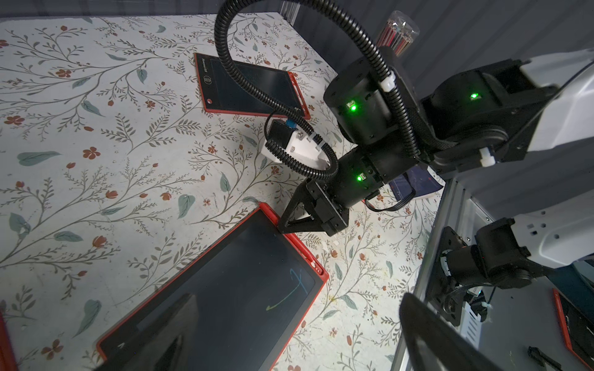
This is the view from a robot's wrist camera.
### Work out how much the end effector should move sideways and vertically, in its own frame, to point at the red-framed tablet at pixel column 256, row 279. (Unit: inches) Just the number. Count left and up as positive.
+2.0, -5.3

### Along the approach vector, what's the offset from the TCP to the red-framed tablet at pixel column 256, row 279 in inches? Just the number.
4.9

